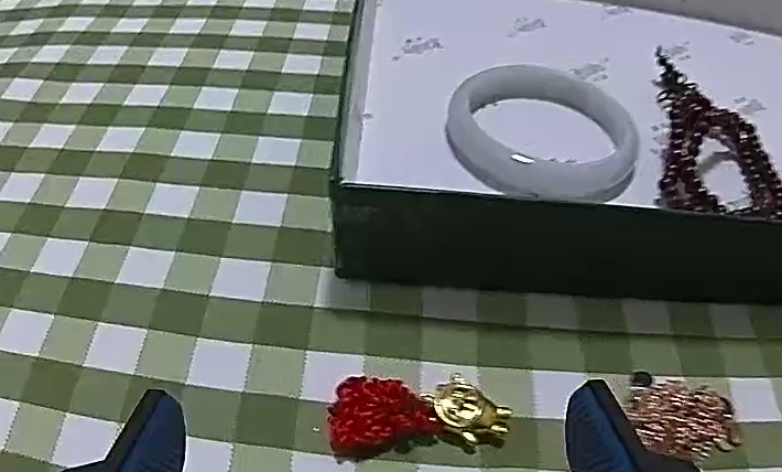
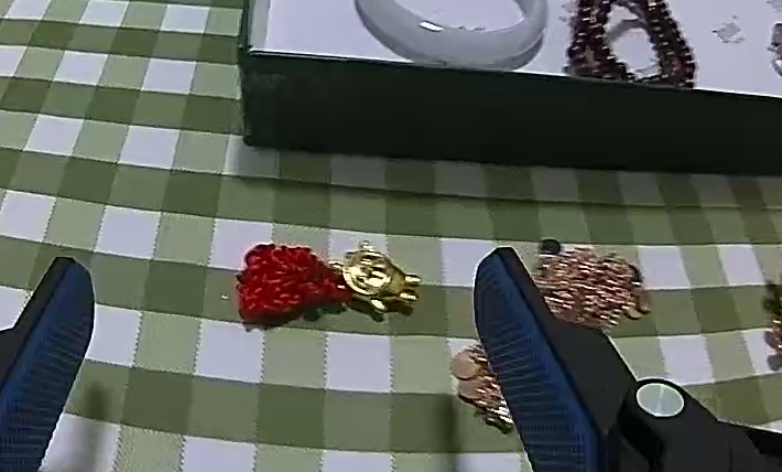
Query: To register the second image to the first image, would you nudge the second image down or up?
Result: Down.
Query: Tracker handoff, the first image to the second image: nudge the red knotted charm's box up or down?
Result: Up.
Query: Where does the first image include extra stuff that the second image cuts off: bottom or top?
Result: Top.
